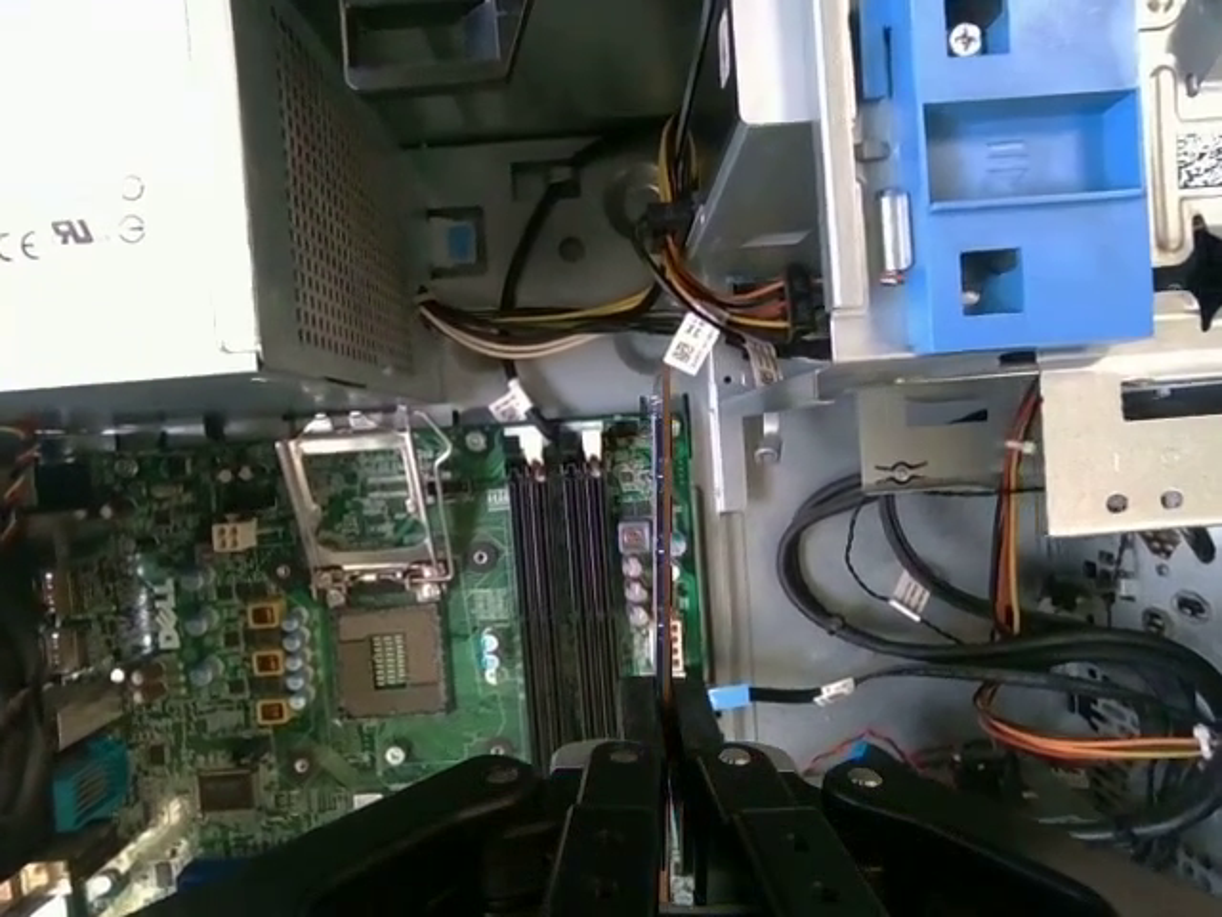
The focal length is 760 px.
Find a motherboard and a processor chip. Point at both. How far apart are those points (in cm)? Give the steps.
Motherboard: at (287, 702), depth ~ 28.5 cm
Processor chip: at (392, 660), depth ~ 28.5 cm
Difference in the image plane ~ 4.3 cm
Depth difference = 28.5 - 28.5 = 0.0 cm
Distance = sqrt(difference in the image plane**2 + depth difference**2) = sqrt(4.3**2 + 0.0**2) = 4.3 cm
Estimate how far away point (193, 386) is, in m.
0.16
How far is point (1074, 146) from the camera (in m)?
0.13
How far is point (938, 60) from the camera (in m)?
0.13
